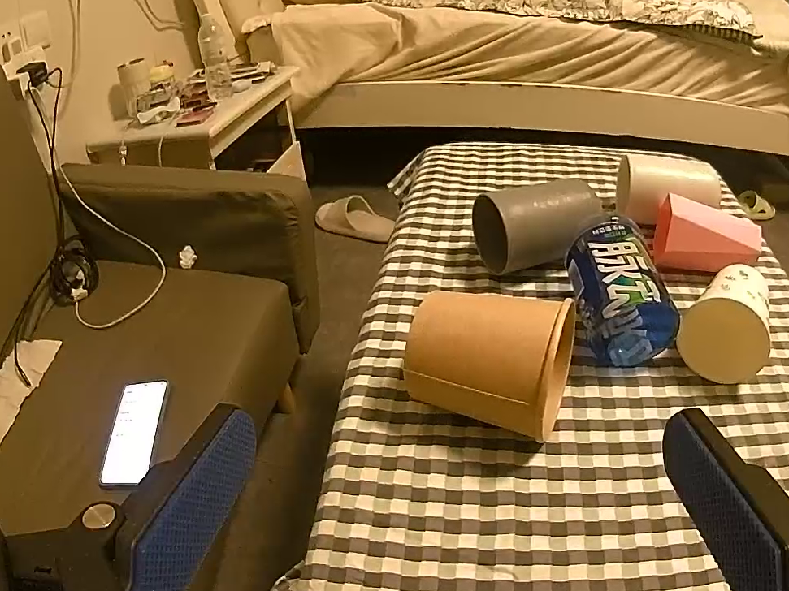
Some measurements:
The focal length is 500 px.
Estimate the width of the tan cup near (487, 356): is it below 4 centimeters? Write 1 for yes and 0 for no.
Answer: 0
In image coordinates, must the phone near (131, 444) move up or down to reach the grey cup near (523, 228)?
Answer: up
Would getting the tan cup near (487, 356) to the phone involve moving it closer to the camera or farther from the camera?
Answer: farther
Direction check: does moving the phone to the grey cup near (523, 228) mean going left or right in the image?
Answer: right
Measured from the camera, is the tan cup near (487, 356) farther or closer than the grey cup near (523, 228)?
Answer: closer
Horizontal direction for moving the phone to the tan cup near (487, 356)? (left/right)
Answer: right
